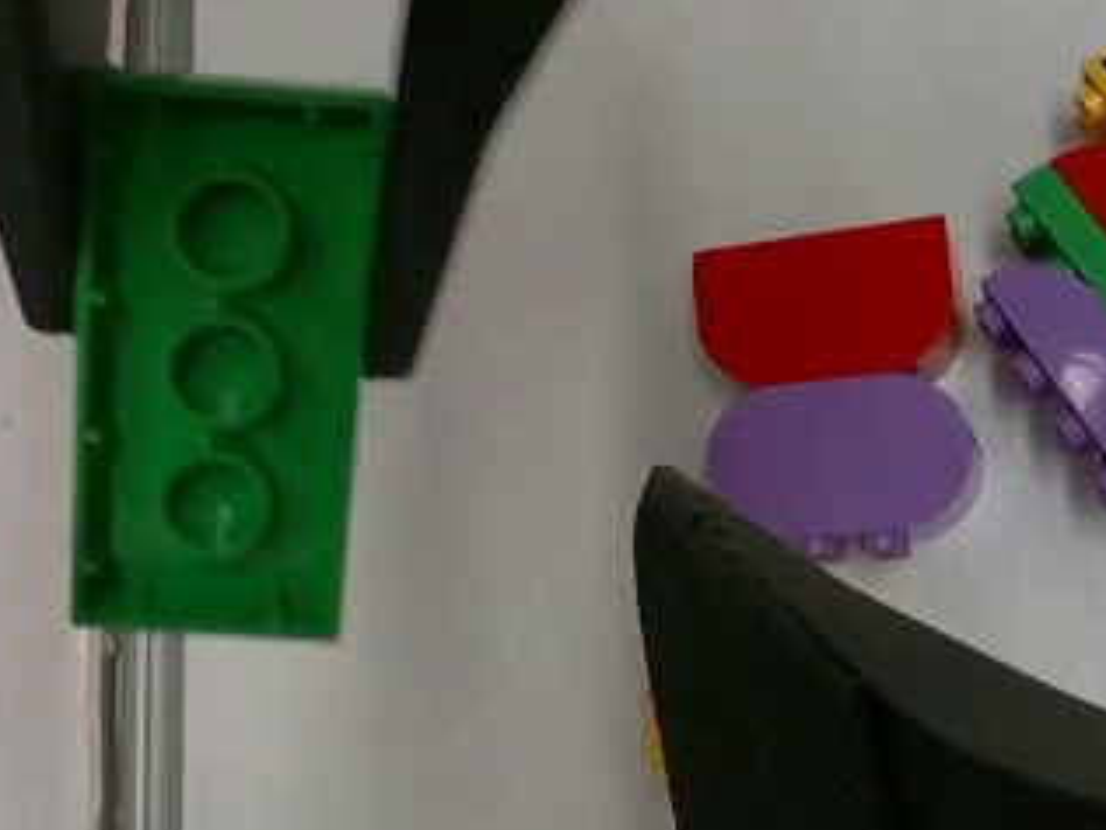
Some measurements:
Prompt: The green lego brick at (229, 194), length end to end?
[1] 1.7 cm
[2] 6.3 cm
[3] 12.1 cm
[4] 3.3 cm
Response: 2

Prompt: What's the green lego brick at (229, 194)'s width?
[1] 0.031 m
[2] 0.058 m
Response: 1

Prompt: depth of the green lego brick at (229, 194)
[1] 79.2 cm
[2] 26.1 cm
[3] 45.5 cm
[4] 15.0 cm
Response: 4

